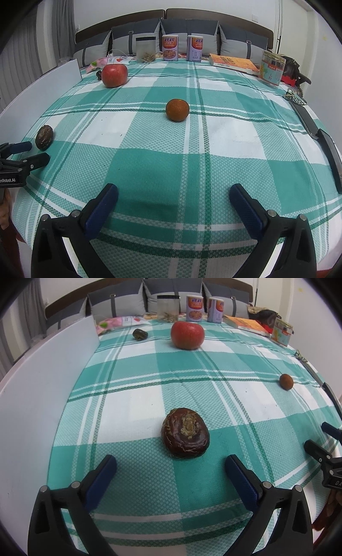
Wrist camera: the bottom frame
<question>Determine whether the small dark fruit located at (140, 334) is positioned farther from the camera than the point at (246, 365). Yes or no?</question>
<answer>yes</answer>
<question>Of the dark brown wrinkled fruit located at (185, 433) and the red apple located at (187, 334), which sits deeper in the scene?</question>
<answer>red apple</answer>
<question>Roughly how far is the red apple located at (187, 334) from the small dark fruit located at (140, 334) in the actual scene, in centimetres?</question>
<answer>13.3</answer>
